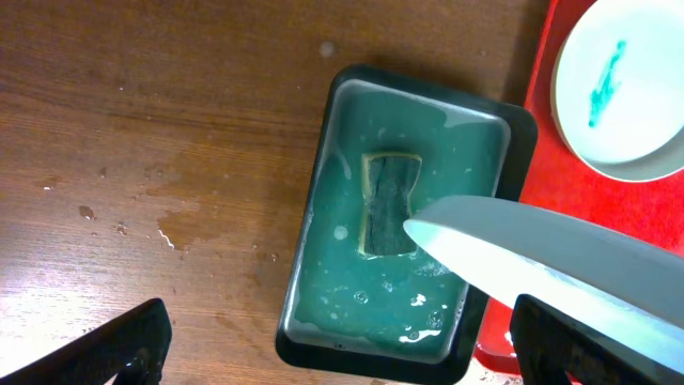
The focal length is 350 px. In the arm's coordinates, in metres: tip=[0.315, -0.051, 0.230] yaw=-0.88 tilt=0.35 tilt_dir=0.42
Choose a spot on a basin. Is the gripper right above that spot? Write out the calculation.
Basin: at (320, 193)
Spot straight below the gripper: (318, 198)
Gap right in the picture ≈ 0.002 m
Gap up in the picture ≈ 0.005 m
Picture right, in the arm's axes = (cos(yaw), sin(yaw)) = (cos(-0.88), sin(-0.88)) = (0.637, -0.771)
Picture up, in the arm's axes = (-sin(yaw), cos(yaw)) = (0.771, 0.637)
Move = gap right × picture right + gap up × picture up = 0.002 × (0.637, -0.771) + 0.005 × (0.771, 0.637) = (0.005, 0.002) m
Goal = tip + move = (0.315, -0.051) + (0.005, 0.002) = (0.320, -0.049) m
Distance to move = √(0.005² + 0.002²) = 0.005 m
Lined up (within 0.02 m)? 0.005 < 0.02, so yes
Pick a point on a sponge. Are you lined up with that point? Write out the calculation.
Sponge: at (390, 203)
Spot straight below the gripper: (318, 198)
Gap right in the picture ≈ 0.065 m
Gap up in the picture ≈ -0.003 m
Picture right, in the arm's axes = (cos(yaw), sin(yaw)) = (cos(-0.88), sin(-0.88)) = (0.637, -0.771)
Picture up, in the arm's axes = (-sin(yaw), cos(yaw)) = (0.771, 0.637)
Move = gap right × picture right + gap up × picture up = 0.065 × (0.637, -0.771) + (-0.003) × (0.771, 0.637) = (0.039, -0.052) m
Goal = tip + move = (0.315, -0.051) + (0.039, -0.052) = (0.354, -0.103) m
Distance to move = √(0.039² + (-0.052)²) = 0.065 m
Lined up (within 0.02 m)? 0.065 ≥ 0.02, so no
